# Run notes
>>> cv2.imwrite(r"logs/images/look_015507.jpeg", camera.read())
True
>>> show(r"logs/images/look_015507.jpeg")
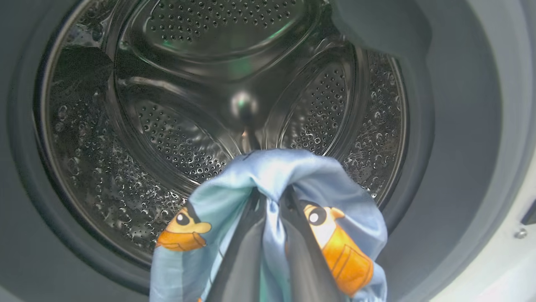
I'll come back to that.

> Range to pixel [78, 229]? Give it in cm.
19.0
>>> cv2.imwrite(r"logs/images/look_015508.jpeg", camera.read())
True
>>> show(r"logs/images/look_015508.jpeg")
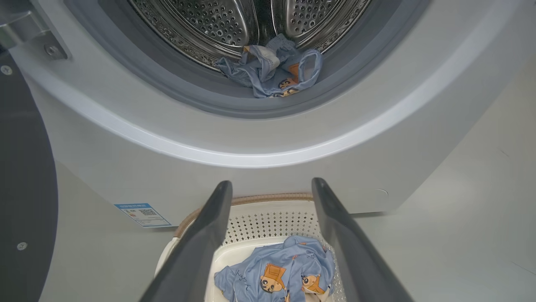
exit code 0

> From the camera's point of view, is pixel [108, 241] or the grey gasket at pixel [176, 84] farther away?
pixel [108, 241]
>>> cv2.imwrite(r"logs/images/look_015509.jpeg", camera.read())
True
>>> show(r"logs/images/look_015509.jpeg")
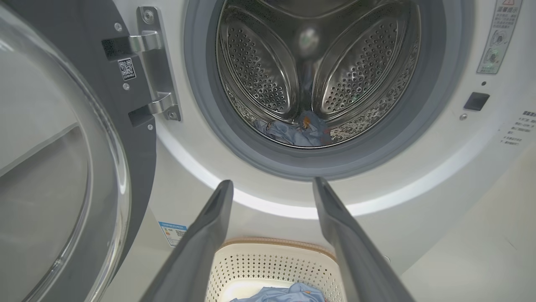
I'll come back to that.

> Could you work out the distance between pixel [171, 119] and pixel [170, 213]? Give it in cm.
21.3
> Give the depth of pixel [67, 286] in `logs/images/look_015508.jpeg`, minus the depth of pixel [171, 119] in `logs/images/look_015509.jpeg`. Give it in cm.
9.1
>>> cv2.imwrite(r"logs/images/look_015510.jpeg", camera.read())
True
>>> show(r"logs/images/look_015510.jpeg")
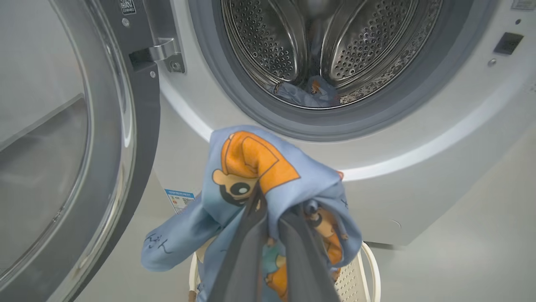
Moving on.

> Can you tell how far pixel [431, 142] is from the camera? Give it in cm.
30.7
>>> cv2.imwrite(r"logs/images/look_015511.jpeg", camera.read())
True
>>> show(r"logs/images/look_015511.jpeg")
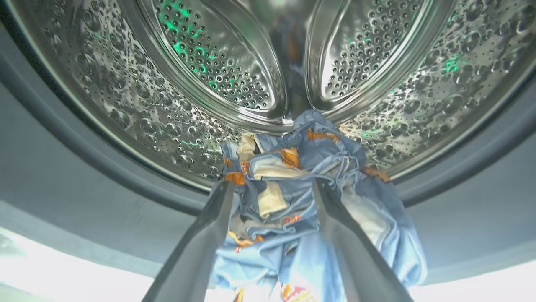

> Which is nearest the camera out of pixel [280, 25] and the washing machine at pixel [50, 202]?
washing machine at pixel [50, 202]
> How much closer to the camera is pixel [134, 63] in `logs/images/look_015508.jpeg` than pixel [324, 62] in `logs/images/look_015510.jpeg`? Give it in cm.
37.8
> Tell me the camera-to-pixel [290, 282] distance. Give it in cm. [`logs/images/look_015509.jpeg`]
47.2
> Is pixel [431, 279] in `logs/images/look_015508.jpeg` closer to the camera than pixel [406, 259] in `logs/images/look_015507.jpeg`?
No
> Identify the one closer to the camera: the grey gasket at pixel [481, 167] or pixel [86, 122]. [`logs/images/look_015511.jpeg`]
grey gasket at pixel [481, 167]
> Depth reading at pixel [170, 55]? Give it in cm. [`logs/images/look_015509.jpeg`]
26.1
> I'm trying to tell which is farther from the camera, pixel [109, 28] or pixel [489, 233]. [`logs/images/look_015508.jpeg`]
pixel [489, 233]
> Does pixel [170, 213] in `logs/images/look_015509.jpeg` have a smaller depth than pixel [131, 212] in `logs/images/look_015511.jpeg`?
No
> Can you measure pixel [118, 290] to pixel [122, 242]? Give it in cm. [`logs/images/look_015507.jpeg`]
5.4
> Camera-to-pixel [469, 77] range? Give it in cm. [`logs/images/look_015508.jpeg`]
21.6
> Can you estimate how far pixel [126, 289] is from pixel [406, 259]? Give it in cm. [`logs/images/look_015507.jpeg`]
25.3
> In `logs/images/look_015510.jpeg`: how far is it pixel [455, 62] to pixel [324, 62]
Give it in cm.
39.4
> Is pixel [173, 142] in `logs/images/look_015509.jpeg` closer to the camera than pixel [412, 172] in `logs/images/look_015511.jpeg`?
No
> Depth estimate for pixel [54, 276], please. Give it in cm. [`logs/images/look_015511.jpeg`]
16.9
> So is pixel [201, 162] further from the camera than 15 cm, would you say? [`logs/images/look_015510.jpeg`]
Yes
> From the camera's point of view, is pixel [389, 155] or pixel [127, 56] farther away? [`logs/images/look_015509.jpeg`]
pixel [389, 155]
